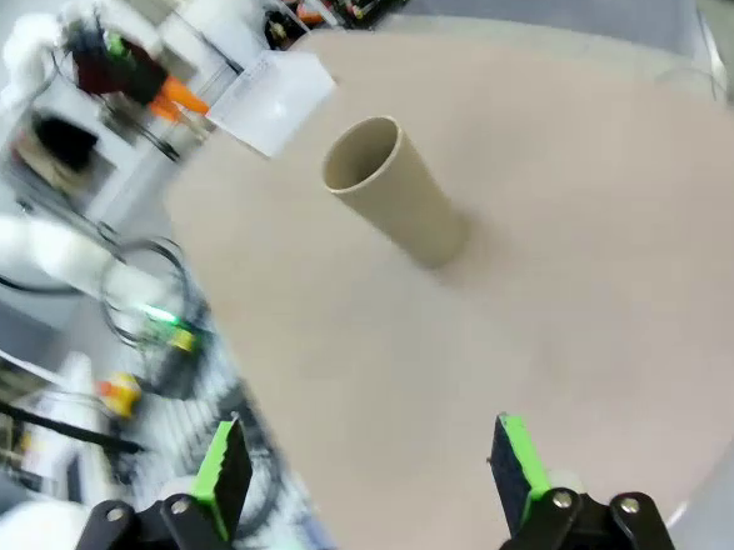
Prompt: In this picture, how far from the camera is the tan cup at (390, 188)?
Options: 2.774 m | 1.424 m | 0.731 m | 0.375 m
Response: 0.375 m

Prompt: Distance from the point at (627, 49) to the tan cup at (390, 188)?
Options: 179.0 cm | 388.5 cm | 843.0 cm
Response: 179.0 cm

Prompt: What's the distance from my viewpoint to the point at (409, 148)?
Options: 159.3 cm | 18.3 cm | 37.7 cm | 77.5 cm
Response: 37.7 cm

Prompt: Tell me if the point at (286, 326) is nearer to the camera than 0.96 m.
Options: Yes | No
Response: Yes

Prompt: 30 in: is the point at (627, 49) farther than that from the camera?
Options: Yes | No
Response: Yes

